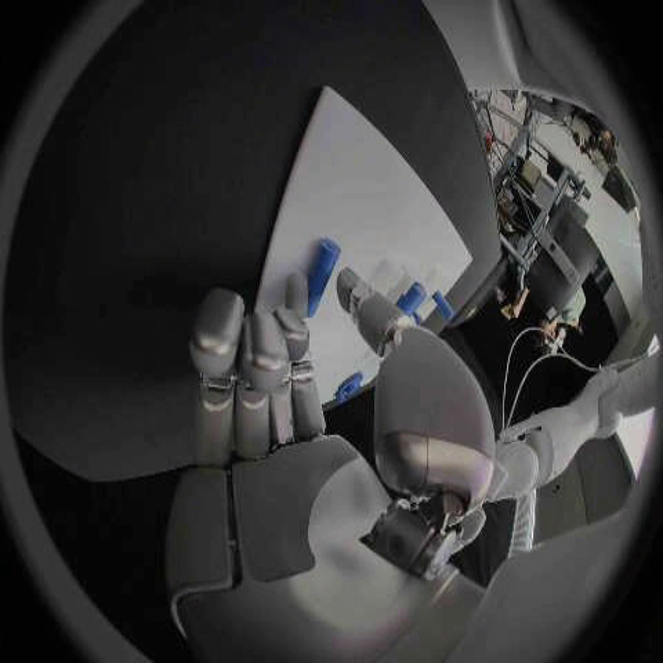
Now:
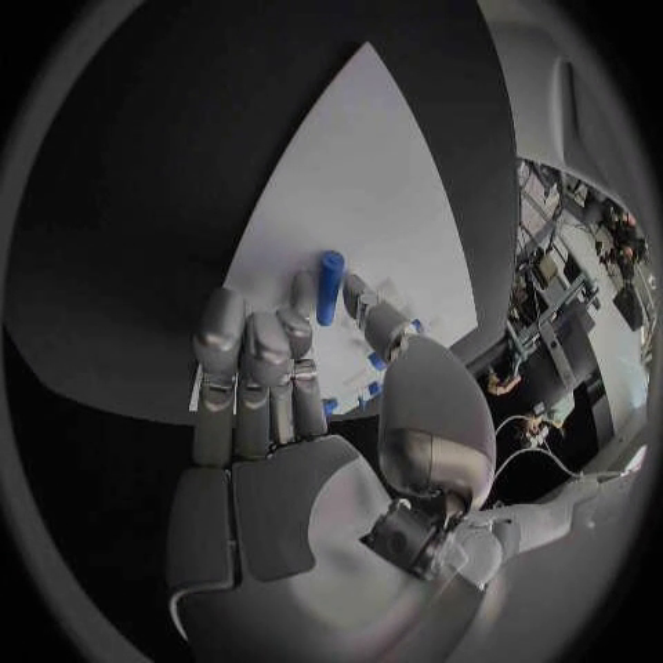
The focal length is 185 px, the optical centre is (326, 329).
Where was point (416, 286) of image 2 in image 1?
[408, 252]
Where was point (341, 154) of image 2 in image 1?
[328, 182]
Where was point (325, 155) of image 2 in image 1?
[315, 189]
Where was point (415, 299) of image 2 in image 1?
[409, 262]
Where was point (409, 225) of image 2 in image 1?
[392, 210]
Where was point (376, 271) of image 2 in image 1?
[372, 255]
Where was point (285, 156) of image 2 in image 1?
[285, 203]
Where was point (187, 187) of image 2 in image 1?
[206, 254]
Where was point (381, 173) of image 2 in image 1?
[362, 183]
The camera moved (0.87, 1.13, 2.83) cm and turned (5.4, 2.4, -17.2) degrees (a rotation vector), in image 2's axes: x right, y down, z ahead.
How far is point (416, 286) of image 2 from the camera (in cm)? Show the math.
Same point in image 1: (408, 252)
Lens distortion: too large to triangulate
Depth by eye: about 15.9 cm
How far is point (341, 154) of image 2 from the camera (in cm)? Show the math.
Same point in image 1: (328, 182)
Lens distortion: too large to triangulate
Depth by eye: about 7.5 cm
